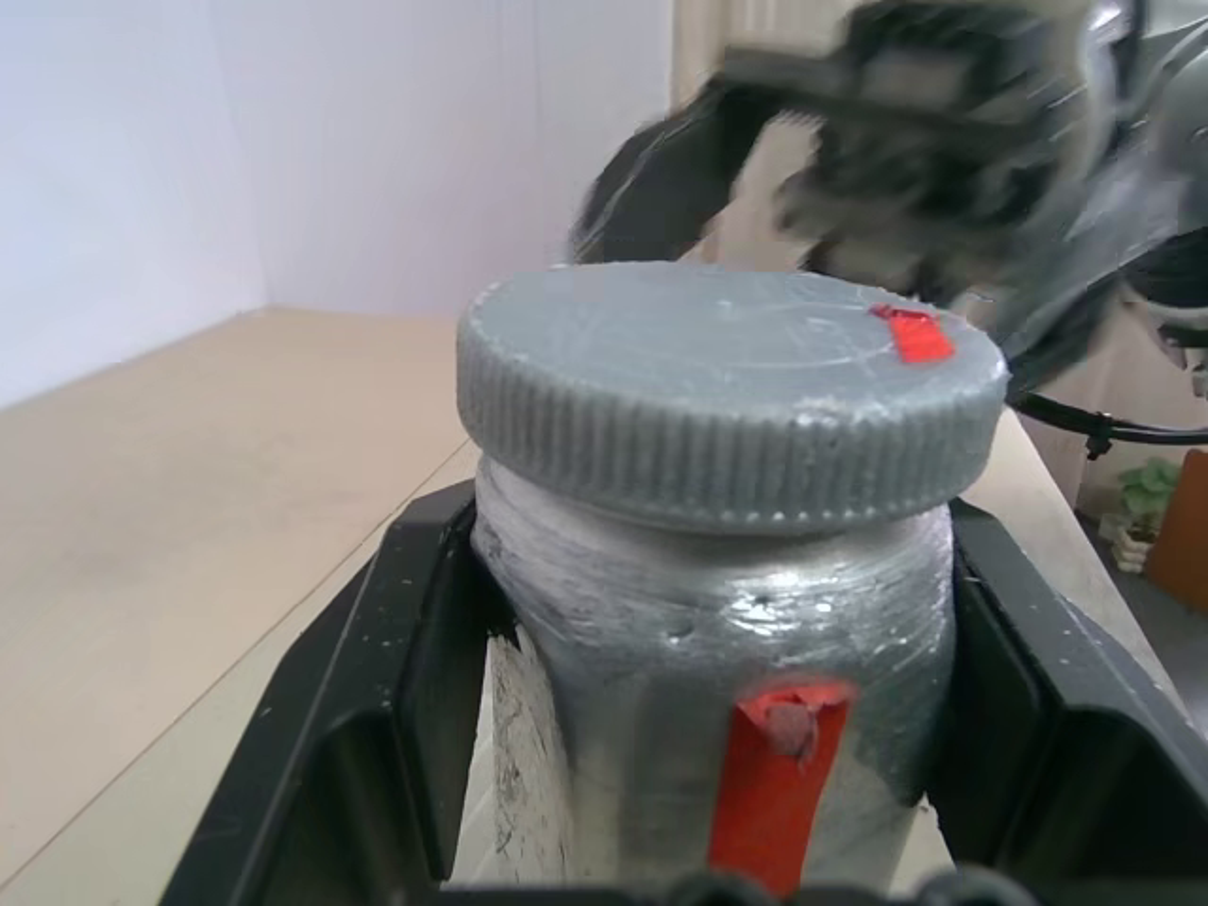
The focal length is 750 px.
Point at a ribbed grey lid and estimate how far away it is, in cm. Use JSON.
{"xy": [669, 395], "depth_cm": 5.7}
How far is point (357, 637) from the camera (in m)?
0.07
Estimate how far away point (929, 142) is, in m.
0.12
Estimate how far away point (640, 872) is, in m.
0.08
